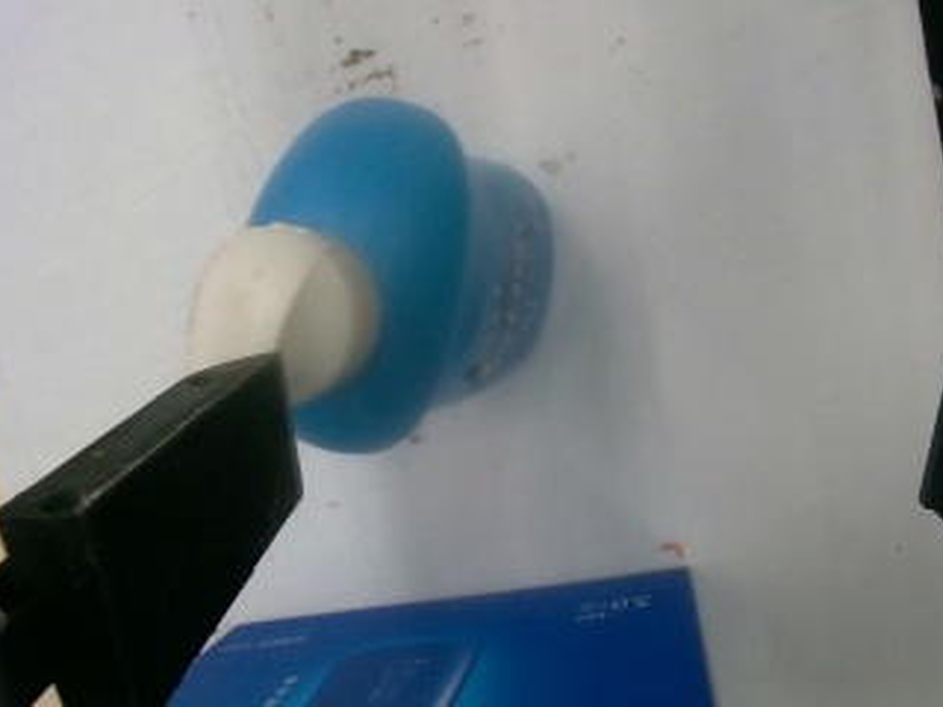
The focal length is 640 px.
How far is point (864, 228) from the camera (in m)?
0.275
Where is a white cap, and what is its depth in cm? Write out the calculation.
Position in the image: (287, 301)
Edge pixels: (201, 285), (376, 336)
Size in the image = sqrt((376 - 201)**2 + (336 - 285)**2) = 182 px
Real size ~ 3.1 cm
Distance from the camera = focal length * real size / size in the image = 640 * 3.1 / 182 = 10.9 cm
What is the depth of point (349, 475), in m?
0.323
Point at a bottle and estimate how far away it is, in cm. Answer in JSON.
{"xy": [378, 278], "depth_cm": 12.8}
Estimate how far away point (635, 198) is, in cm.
28.6
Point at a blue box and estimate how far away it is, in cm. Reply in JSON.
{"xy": [582, 643], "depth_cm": 25.7}
